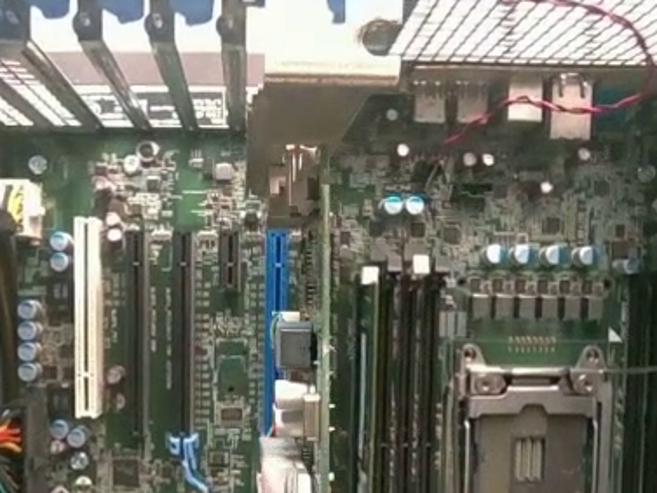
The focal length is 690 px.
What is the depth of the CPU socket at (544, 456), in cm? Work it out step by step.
Physical span ~ 7.2 cm
Edges: (453, 456), (609, 456)
Apparent span = 609 - 453 = 156 px
Distance from the camera = focal length * physical span / apparent span = 690 * 7.2 / 156 = 31.8 cm
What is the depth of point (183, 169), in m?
0.30
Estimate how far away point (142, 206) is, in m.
0.30
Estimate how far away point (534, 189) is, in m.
0.30
